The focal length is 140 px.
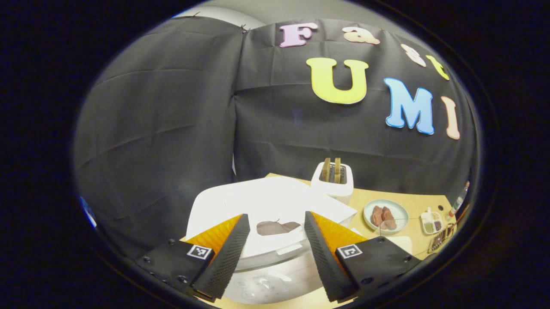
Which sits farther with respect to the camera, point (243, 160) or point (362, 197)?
point (243, 160)

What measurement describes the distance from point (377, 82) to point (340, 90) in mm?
227

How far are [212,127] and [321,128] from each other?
63.0cm

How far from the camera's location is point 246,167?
0.95 meters

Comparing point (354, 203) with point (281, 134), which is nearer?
point (354, 203)

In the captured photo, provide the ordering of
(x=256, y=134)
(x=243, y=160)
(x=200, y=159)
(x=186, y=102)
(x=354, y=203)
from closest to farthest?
(x=354, y=203), (x=186, y=102), (x=200, y=159), (x=256, y=134), (x=243, y=160)

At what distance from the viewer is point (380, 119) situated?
523 millimetres

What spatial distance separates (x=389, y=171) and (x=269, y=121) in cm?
77.6

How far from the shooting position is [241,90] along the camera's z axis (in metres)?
0.79

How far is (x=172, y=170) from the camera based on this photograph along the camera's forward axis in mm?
600

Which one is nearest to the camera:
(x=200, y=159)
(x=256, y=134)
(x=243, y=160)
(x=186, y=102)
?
(x=186, y=102)

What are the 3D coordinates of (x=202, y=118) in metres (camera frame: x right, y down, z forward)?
(-0.424, -0.255, 0.686)

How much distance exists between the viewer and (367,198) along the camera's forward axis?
52.9 cm

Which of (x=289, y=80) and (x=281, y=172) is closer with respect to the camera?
(x=289, y=80)

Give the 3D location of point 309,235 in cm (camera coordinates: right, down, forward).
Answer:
(3.3, 8.7, 11.1)

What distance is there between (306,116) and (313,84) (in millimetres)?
207

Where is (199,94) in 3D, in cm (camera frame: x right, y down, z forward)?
(-44.1, -41.0, 62.3)

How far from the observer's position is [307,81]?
2.053 ft

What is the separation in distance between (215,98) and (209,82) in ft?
0.42

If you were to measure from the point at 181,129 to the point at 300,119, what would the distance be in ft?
2.14

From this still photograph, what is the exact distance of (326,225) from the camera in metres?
0.11

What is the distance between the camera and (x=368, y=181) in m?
0.63

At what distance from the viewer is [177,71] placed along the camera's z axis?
0.46m
